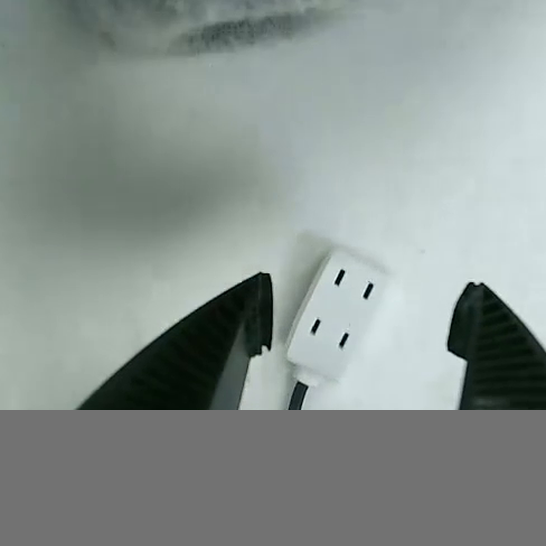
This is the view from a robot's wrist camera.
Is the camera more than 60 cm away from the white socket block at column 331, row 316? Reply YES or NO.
NO.
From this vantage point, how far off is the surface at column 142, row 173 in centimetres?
Roughly 26.1 cm.
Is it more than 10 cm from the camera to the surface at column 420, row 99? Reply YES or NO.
YES.
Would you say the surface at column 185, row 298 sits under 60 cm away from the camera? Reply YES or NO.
YES.
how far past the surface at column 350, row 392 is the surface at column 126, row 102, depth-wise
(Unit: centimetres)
It's 3.8 cm farther away.
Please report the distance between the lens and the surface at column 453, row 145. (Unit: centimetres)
It's roughly 22.9 cm from the lens.
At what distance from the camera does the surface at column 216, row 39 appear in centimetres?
That's 25.6 cm.
